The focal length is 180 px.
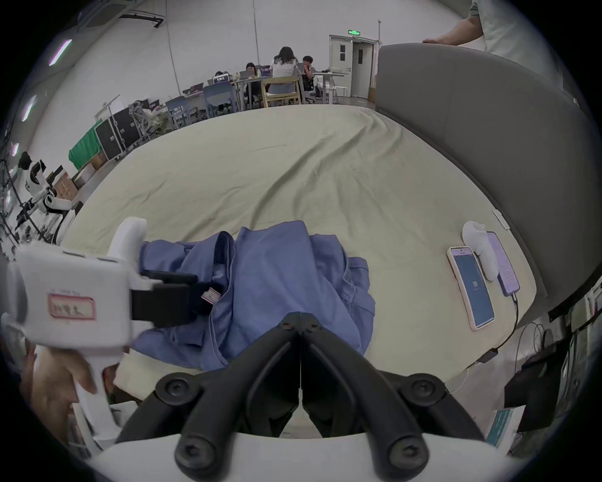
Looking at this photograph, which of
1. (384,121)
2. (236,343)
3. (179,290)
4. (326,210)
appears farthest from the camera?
(384,121)

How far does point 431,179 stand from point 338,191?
0.31 meters

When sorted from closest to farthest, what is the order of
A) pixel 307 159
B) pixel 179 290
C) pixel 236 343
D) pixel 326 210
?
pixel 179 290, pixel 236 343, pixel 326 210, pixel 307 159

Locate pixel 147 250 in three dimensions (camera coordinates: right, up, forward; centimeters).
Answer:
(-30.6, -1.9, 26.9)

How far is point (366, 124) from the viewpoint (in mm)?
675

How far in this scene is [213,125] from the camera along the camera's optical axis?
83.2cm

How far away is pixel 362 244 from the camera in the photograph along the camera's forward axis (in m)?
0.28

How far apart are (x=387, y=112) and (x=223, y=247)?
1223 millimetres

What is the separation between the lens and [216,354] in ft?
0.52

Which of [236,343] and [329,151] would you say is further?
[329,151]

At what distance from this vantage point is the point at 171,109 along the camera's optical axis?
2.02 meters

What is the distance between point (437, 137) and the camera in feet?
1.75

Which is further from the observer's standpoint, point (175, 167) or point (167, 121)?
point (167, 121)

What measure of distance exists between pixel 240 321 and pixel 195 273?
3.69 inches

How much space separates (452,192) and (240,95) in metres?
3.40

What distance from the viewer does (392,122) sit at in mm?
744

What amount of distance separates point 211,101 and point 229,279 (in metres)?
3.13

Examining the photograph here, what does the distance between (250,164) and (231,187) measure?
109 mm

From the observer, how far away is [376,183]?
1.252 ft

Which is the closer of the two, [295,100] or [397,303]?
[397,303]

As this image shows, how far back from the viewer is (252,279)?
0.673ft

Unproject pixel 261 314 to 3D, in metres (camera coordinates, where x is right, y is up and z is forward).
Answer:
(-0.042, -0.079, 0.181)

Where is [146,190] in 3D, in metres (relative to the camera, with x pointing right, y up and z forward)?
(-0.510, 0.167, 0.432)
